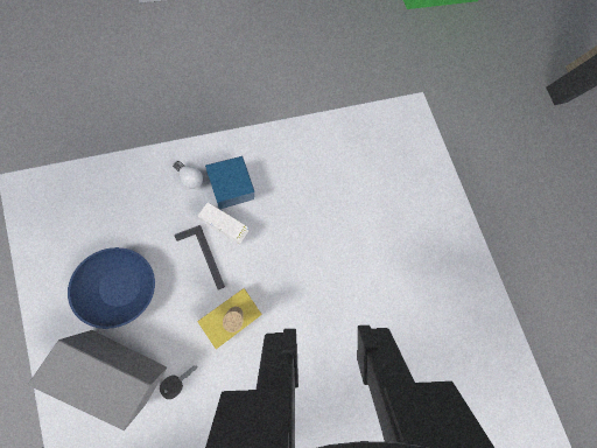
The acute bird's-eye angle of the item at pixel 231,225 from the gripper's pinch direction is 33 degrees.
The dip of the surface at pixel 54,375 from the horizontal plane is 0 degrees.
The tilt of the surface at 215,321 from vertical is 90 degrees.
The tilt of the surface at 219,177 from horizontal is 0 degrees.
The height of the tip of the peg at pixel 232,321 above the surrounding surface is 64 mm.
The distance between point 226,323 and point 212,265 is 102 mm.
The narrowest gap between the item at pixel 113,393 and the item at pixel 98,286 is 10 mm.
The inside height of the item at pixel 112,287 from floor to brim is 20 mm.
